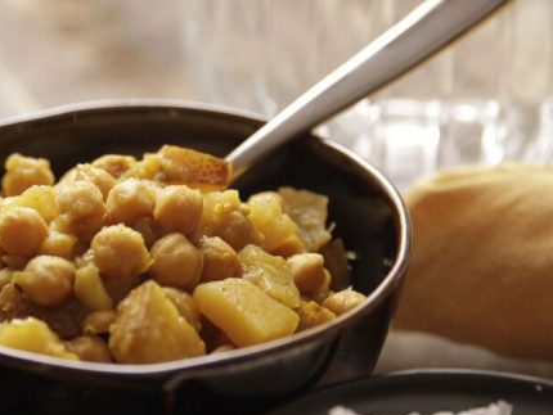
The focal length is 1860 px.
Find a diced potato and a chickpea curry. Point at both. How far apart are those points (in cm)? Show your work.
Diced potato: pixel (244, 311), depth ≈ 37.5 cm
Chickpea curry: pixel (122, 261), depth ≈ 38.3 cm
Difference in the image plane ≈ 2.6 cm
Depth difference = 38.3 - 37.5 = 0.8 cm
Total distance = √(difference in the image plane² + depth difference²) = √(2.6² + 0.8²) = 2.7 cm
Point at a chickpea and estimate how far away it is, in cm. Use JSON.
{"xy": [46, 280], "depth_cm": 38.1}
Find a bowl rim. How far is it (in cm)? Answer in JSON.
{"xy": [108, 369], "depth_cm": 35.9}
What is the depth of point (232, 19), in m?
0.591
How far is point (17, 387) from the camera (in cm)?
36.6
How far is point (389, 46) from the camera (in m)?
0.434
